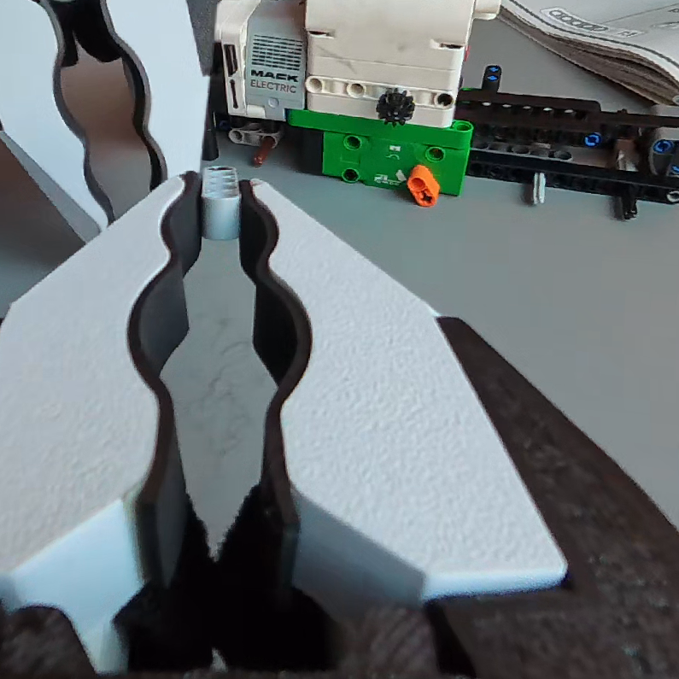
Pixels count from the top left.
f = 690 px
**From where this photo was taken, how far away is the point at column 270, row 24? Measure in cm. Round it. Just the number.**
25

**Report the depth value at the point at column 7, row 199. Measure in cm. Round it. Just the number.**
27

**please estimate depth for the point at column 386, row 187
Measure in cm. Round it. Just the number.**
28

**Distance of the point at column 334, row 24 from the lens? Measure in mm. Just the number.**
234

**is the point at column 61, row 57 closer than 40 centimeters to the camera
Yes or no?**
Yes.

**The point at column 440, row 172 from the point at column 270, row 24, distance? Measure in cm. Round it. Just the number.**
9

